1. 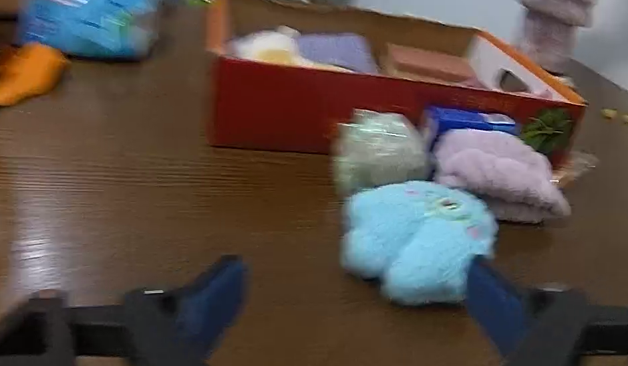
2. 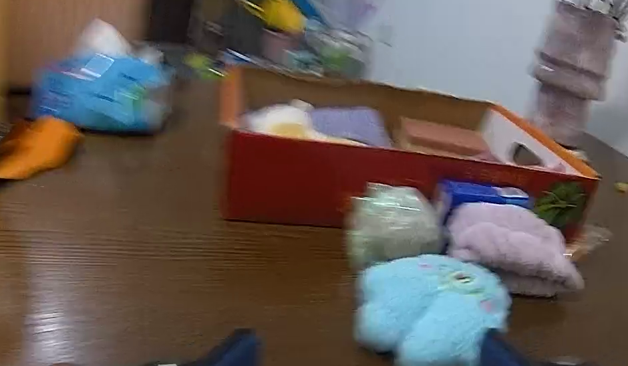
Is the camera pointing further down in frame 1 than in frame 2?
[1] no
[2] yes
2
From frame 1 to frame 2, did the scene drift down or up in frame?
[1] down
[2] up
1
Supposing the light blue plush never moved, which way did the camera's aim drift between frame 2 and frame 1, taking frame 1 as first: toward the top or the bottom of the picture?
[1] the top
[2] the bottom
1
